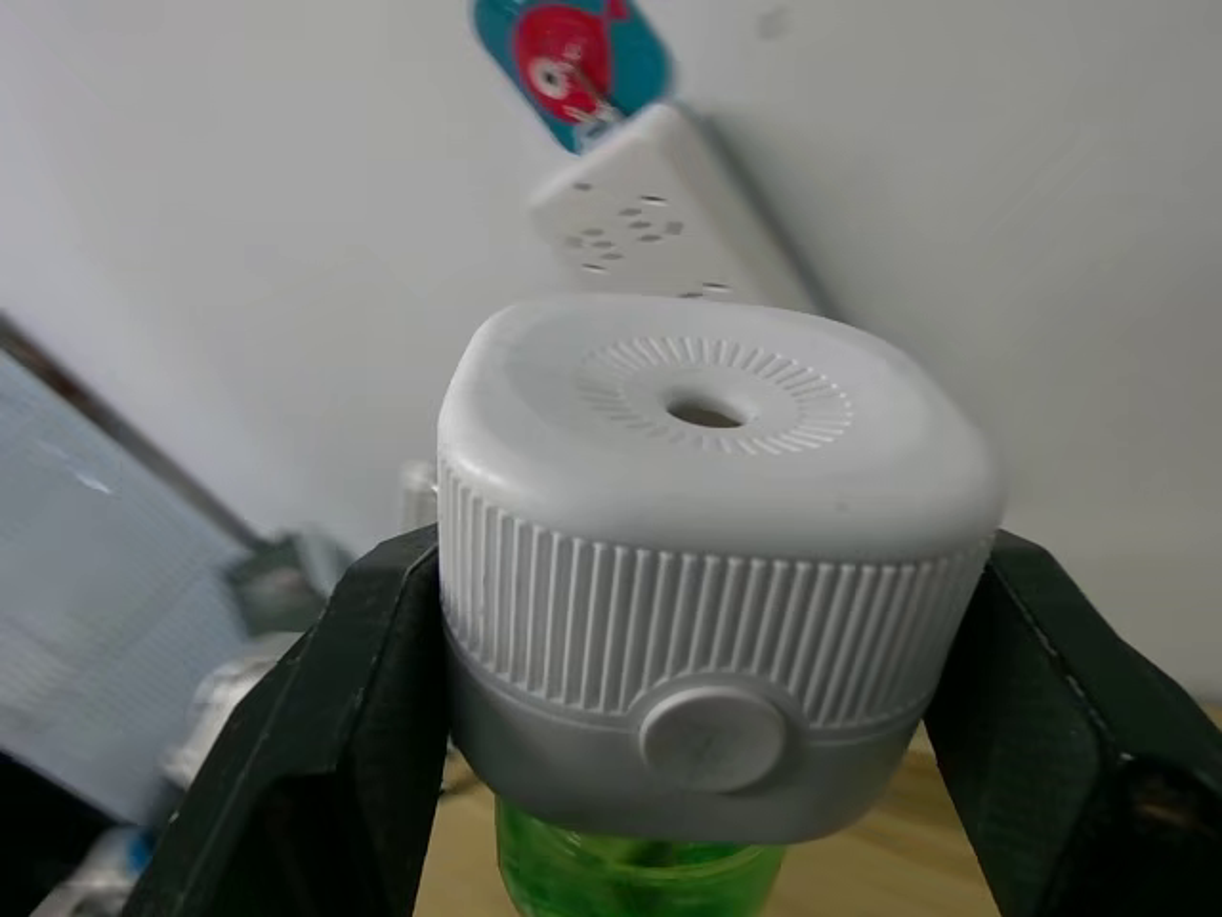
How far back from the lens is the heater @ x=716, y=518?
approximately 0.061 m
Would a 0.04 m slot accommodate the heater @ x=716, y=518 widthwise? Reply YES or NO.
NO
